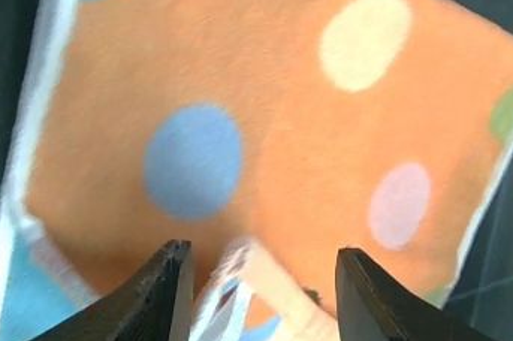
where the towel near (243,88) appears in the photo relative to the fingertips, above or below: above
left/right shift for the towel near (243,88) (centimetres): left by 0.9
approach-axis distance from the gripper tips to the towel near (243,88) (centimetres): 9.1
